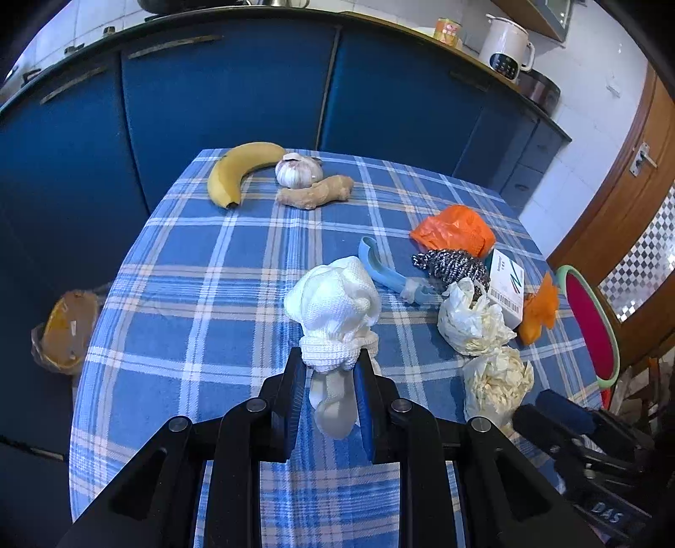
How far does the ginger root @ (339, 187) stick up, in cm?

Approx. 2.2 centimeters.

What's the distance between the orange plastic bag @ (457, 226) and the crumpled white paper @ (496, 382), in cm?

Approx. 15.7 centimeters.

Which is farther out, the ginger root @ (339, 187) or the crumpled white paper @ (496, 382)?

The ginger root.

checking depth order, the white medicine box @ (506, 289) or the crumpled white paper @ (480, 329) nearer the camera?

The crumpled white paper.

